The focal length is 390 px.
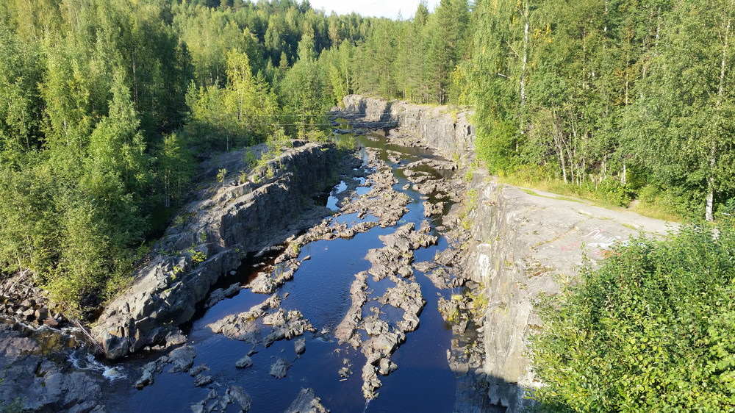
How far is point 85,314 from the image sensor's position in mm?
29453

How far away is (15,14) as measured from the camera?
52.6 m

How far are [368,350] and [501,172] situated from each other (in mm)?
23022

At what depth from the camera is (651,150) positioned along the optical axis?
24.1m

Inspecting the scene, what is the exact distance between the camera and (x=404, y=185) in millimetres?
61781

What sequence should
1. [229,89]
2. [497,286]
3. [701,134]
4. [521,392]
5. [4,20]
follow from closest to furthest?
[521,392]
[701,134]
[497,286]
[4,20]
[229,89]

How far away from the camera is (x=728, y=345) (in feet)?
31.0

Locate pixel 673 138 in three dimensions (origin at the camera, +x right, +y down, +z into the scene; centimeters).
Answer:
(1753, -389, 2236)

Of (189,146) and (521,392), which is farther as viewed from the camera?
(189,146)

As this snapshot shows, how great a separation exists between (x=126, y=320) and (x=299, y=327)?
1198 cm

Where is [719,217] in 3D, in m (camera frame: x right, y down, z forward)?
(19.83, 0.60, 21.97)

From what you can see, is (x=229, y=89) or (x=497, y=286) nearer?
(x=497, y=286)

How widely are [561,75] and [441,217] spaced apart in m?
20.9

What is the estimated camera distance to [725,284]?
459 inches

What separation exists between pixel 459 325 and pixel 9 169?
3677 centimetres

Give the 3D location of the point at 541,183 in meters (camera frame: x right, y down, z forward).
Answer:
(15.36, -2.05, 34.50)

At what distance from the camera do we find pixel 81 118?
3816 cm

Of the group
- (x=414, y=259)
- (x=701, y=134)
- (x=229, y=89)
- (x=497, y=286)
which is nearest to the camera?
(x=701, y=134)

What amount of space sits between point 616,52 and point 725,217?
757 inches

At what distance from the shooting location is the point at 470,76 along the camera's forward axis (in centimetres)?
4288

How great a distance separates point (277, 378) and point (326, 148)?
47704 millimetres

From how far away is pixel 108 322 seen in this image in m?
27.6

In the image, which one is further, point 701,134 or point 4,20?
point 4,20
